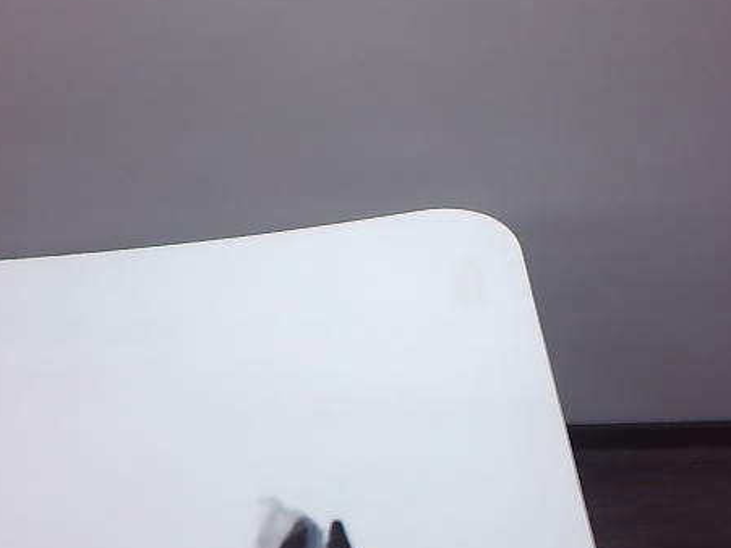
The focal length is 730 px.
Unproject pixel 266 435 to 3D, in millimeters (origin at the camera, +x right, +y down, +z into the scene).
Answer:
(-48, 78, 364)

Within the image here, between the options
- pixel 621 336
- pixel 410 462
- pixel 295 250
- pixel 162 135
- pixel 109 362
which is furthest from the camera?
pixel 621 336

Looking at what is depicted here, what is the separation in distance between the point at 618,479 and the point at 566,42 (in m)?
0.767

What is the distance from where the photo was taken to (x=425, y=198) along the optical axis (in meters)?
0.862

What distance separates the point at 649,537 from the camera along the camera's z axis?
3.712ft

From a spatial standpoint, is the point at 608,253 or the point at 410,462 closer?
the point at 410,462

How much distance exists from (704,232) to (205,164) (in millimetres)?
603

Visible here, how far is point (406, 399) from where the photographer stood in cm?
37.1

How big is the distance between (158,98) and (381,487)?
0.581 metres

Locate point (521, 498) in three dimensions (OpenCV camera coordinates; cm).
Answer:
(6.7, 9.7, 32.2)

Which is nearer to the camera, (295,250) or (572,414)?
(295,250)

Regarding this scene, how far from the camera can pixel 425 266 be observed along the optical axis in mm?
448

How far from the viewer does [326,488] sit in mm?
337

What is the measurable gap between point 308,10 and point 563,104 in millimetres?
286

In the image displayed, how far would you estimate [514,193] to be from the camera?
2.814ft

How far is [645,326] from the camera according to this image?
0.998 meters

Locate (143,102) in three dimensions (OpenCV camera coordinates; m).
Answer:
(-0.238, -0.183, 0.792)

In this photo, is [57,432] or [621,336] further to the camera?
[621,336]

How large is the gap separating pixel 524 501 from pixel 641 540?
3.055ft

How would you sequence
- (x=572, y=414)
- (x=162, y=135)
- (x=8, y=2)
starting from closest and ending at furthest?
(x=8, y=2) → (x=162, y=135) → (x=572, y=414)

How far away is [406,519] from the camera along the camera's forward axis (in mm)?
320

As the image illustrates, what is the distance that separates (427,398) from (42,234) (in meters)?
0.699

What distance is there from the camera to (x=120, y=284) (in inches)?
18.22
